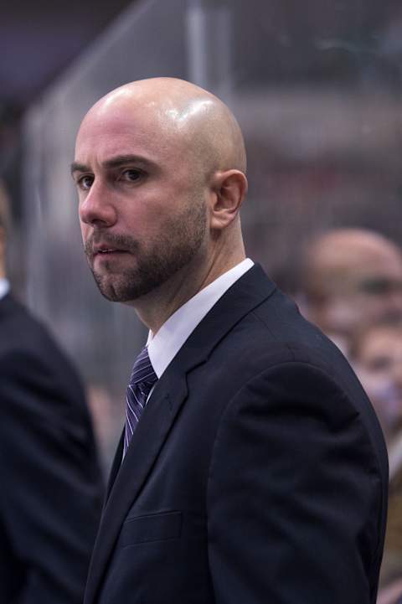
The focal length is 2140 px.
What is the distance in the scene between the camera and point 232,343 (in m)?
2.96

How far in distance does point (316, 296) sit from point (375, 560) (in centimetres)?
230

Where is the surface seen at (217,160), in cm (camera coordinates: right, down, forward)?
(2, -21, 314)

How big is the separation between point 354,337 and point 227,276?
1854 mm

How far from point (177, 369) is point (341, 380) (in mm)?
325

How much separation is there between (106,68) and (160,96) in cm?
545

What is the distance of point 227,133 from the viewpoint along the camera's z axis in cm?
318

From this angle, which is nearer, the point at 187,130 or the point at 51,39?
the point at 187,130

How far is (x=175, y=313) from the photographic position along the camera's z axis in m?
3.16

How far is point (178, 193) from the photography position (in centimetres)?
307

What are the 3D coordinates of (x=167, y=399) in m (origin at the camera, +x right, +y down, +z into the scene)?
(-0.05, 0.14, 3.03)

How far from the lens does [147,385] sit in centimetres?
329

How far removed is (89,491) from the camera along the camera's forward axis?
5.67 m

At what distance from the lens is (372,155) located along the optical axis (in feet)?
16.1

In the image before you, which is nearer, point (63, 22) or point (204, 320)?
point (204, 320)

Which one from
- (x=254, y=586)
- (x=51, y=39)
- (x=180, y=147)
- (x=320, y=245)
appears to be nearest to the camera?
(x=254, y=586)

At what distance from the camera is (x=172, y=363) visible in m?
3.09

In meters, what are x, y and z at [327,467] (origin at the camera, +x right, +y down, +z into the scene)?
(0.16, 0.21, 2.66)

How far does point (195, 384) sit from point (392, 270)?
73.1 inches

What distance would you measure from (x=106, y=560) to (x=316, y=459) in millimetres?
474

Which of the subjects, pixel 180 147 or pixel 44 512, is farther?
pixel 44 512

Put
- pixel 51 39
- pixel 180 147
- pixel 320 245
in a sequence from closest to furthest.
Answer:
pixel 180 147 → pixel 320 245 → pixel 51 39

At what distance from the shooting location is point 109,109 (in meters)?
3.14
